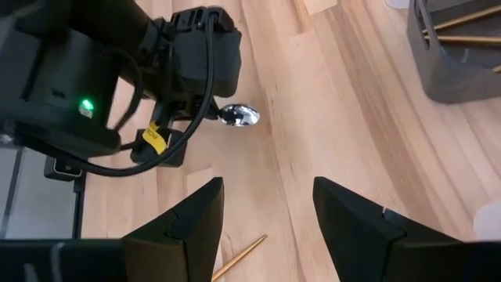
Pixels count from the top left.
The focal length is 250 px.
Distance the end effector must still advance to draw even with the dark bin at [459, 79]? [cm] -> about 13.5 cm
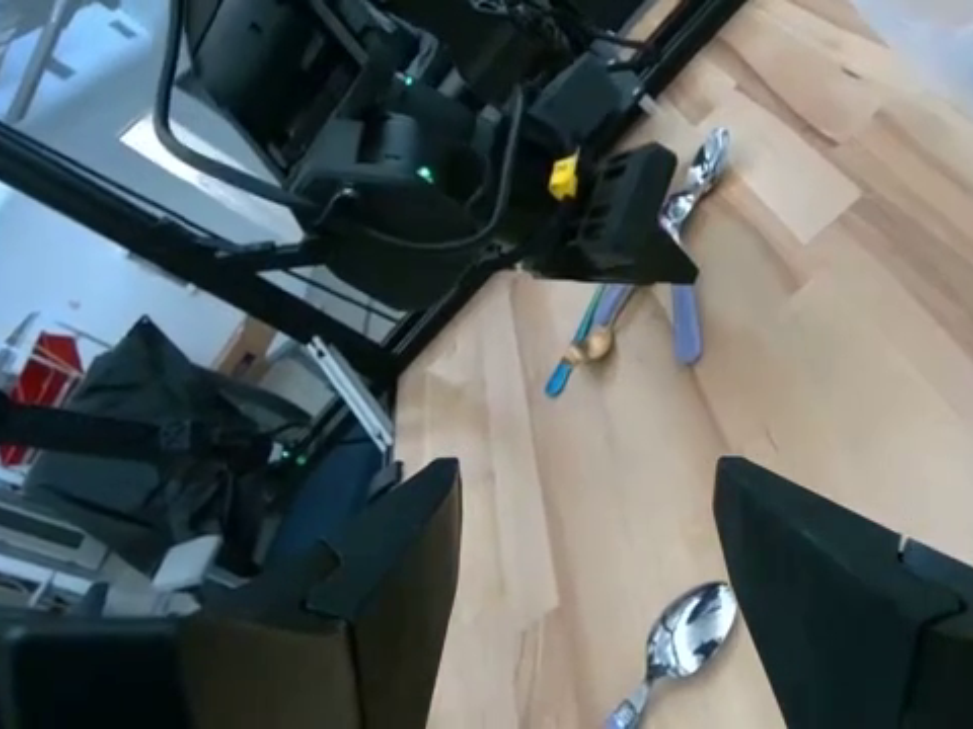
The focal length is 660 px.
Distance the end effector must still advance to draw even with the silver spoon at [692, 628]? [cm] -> about 15.0 cm
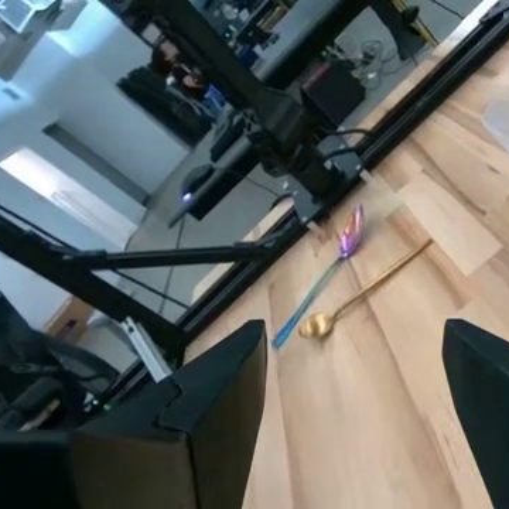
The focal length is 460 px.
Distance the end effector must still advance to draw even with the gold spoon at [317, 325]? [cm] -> about 35.0 cm
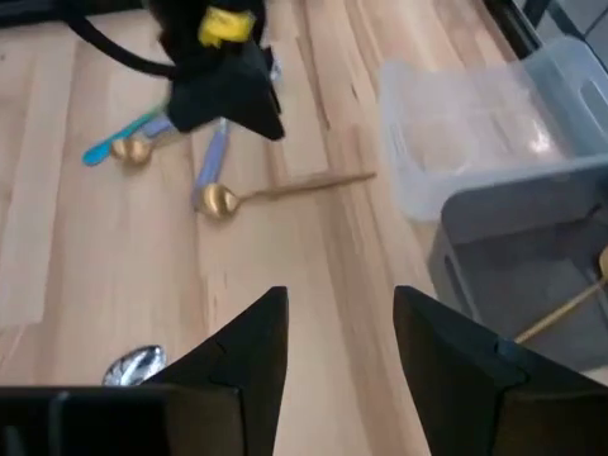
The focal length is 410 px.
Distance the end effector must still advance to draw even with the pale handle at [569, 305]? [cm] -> about 20.6 cm
